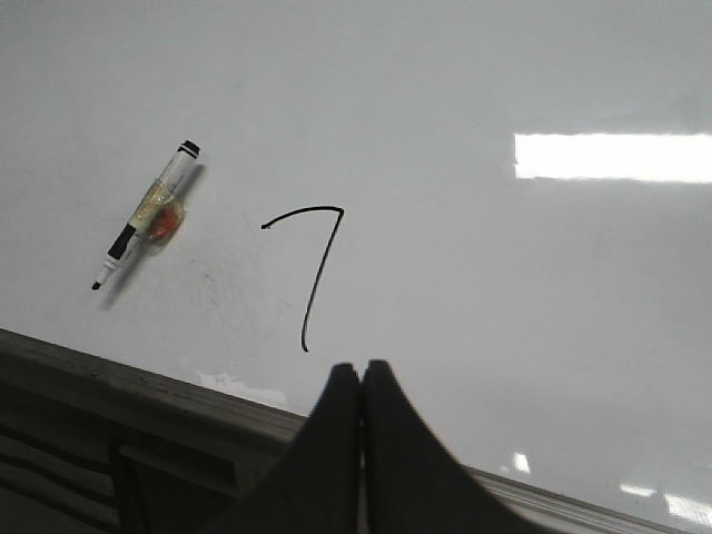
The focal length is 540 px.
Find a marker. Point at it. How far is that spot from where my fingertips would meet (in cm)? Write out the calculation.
Where the fingertips would meet: at (363, 403), depth ≈ 11.7 cm
Marker: at (159, 195), depth ≈ 42.9 cm
Forward = object depth - fingertip depth = 42.9 - 11.7 = 31.2 cm
Right of the fingertips ≈ -15.8 cm
Down from the fingertips ≈ -7.9 cm
Distance = √(forward² + right² + down²) = √(31.2² + (-15.8)² + (-7.9)²) = 35.9 cm
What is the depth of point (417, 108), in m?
0.393
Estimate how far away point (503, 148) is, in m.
0.359
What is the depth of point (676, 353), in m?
0.285
